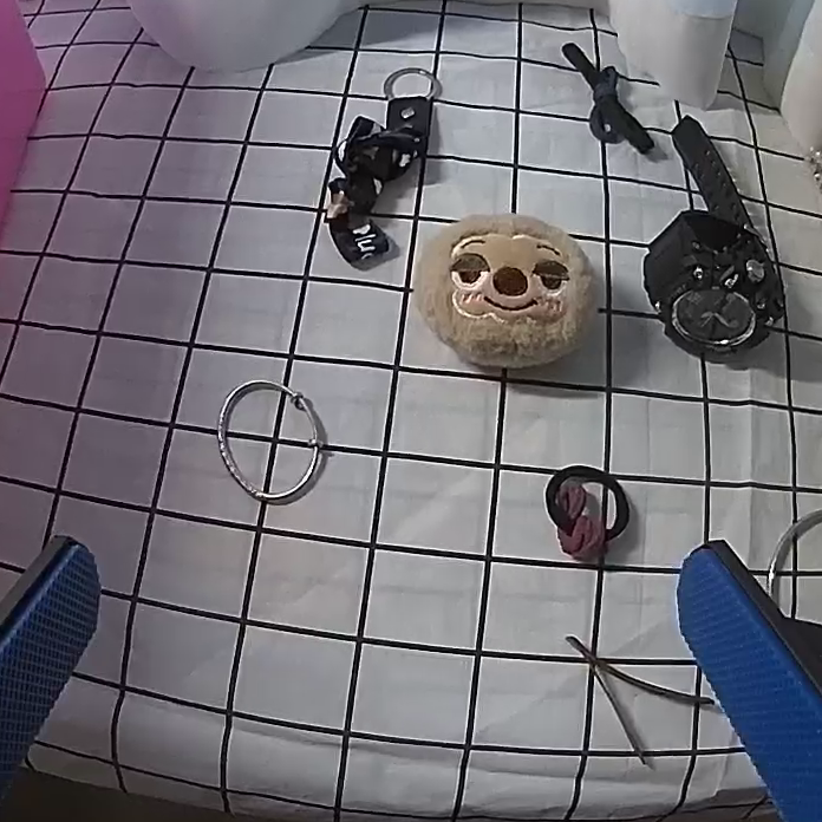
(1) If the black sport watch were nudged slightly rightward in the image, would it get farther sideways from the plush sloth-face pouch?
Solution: yes
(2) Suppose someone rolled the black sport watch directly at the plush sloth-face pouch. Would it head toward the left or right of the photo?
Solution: left
